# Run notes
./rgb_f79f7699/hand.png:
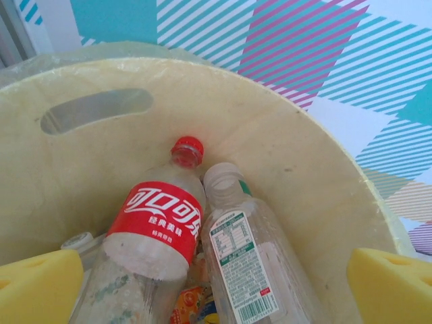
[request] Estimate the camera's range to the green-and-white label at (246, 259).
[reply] approx. 16.9 centimetres
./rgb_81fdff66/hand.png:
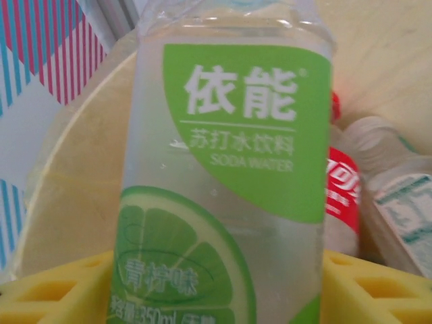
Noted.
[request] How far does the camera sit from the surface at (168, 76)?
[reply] approx. 6.3 centimetres
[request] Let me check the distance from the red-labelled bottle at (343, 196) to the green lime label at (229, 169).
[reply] approx. 10.7 centimetres
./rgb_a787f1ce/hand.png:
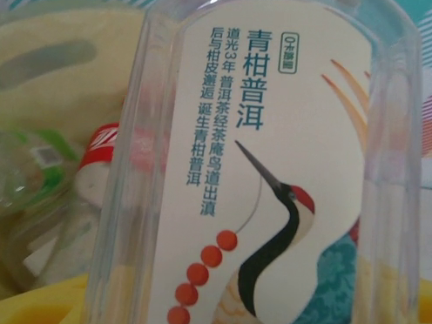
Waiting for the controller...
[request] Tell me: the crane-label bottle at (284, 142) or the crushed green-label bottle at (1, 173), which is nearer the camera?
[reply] the crane-label bottle
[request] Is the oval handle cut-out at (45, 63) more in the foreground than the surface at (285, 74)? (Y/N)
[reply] N
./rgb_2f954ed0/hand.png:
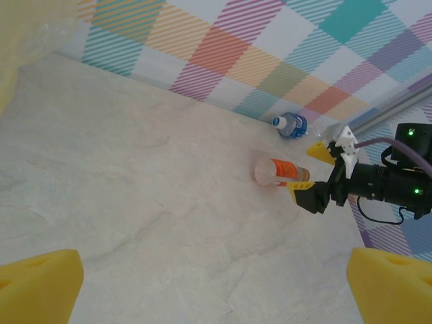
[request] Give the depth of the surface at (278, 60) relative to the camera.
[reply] approx. 54.2 centimetres
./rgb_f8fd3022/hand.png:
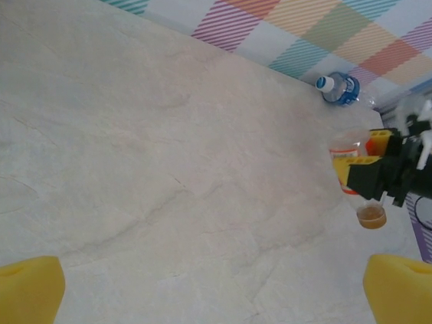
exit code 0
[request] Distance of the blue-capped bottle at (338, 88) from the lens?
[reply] approx. 62.1 centimetres
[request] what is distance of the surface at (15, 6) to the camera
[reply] approx. 34.8 centimetres
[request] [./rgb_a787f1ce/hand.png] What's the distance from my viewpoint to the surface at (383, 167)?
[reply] approx. 5.9 centimetres
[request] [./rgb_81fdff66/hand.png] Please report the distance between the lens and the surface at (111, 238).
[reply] approx. 14.6 centimetres
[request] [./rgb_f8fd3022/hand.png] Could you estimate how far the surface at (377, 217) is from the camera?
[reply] approx. 44.8 centimetres
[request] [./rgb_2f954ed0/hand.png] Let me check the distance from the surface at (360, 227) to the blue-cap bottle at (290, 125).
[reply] approx. 39.9 centimetres
